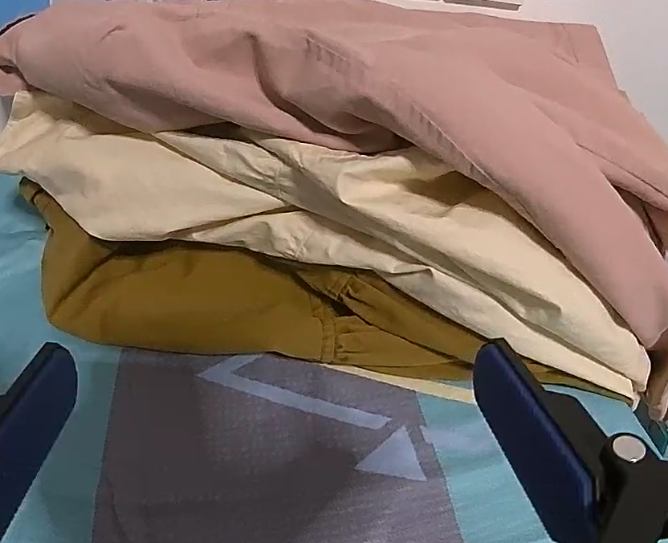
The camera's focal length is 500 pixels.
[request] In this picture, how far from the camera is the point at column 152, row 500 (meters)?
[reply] roughly 0.204 meters
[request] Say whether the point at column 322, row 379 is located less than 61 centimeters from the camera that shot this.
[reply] yep
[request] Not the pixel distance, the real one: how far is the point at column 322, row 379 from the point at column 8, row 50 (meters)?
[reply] roughly 0.303 meters
